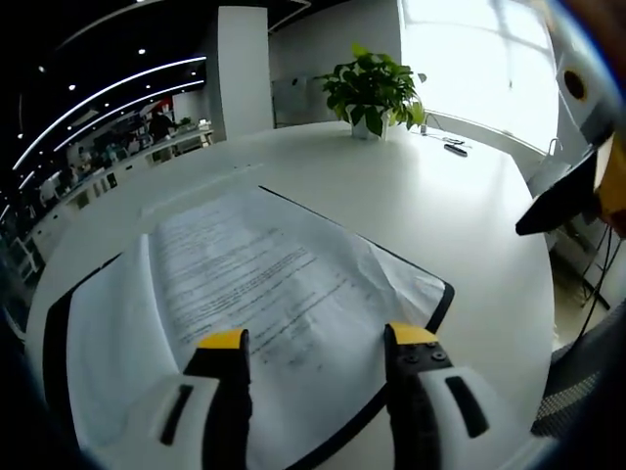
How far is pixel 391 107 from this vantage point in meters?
0.57

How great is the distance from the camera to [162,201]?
333 mm

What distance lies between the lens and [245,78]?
6.614ft

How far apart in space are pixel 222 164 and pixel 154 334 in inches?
18.49

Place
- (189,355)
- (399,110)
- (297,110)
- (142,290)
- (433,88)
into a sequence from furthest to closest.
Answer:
(297,110)
(433,88)
(399,110)
(142,290)
(189,355)

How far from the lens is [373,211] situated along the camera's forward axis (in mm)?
251

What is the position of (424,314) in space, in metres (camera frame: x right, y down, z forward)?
(0.077, 0.056, 0.123)

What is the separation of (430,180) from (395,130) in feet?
2.38

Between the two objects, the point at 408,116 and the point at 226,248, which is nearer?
the point at 226,248

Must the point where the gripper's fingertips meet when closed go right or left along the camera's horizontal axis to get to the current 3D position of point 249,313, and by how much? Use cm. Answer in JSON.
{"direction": "left", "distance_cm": 4.9}

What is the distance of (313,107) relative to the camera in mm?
2620

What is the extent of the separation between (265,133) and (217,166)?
528mm

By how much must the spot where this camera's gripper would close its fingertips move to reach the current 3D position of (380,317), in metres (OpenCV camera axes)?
(0.040, -0.004, 0.008)

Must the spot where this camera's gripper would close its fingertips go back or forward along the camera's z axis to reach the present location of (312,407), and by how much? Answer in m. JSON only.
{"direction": "back", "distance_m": 0.035}

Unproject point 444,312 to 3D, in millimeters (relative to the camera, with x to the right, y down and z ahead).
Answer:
(100, 60, 129)

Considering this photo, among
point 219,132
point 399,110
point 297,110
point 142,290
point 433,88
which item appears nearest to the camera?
point 142,290

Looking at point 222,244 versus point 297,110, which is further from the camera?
point 297,110

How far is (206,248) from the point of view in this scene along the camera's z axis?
189 mm

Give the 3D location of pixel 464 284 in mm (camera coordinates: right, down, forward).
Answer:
(135, 45, 148)

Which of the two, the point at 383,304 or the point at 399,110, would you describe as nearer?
the point at 383,304

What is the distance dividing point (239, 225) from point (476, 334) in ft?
0.84

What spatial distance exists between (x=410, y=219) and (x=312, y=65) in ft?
10.37

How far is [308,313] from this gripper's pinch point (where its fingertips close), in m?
0.02

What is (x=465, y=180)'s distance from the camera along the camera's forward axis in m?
0.36

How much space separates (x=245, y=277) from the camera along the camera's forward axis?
0.16 metres

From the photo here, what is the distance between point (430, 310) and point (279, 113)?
3.71 meters

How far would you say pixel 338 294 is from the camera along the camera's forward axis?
0.468 ft
